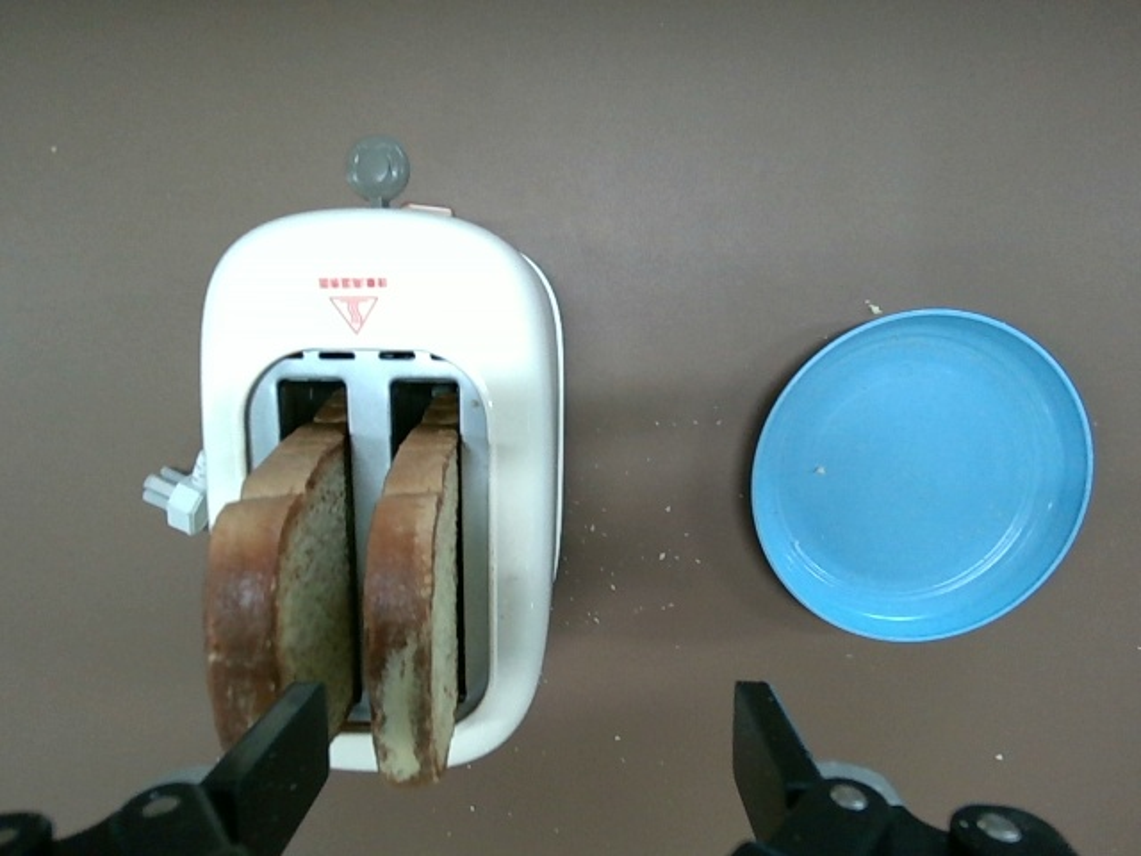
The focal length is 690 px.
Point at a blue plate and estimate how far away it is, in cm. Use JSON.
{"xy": [924, 459], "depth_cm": 41.5}
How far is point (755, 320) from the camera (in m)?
0.41
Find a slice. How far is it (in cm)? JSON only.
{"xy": [414, 535], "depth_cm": 19.3}
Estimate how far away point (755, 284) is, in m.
0.40
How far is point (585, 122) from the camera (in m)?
0.39
